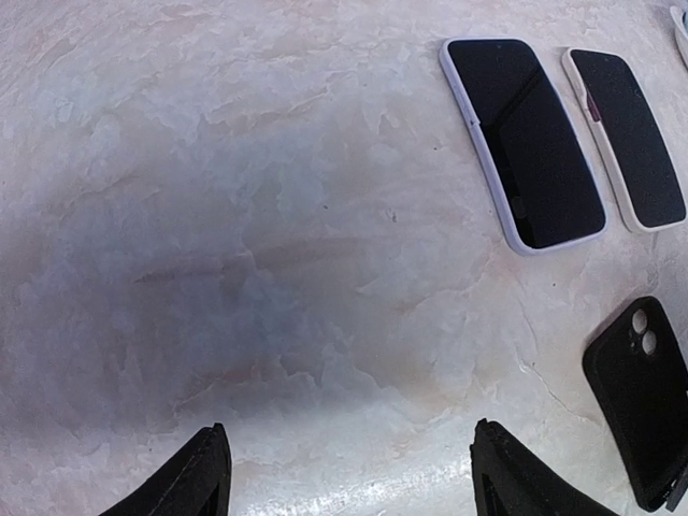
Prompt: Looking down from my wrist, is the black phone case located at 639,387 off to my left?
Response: nope

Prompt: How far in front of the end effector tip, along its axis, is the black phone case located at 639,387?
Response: ~0.066 m

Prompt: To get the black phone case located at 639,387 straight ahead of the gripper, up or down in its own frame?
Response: down

